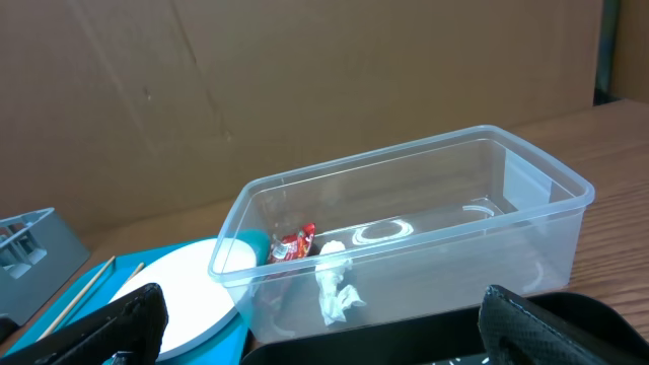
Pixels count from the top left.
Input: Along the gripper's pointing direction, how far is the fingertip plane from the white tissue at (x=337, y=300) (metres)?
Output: 0.144 m
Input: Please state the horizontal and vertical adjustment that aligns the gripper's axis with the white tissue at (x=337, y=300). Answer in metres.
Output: 0.013 m right; 0.141 m down
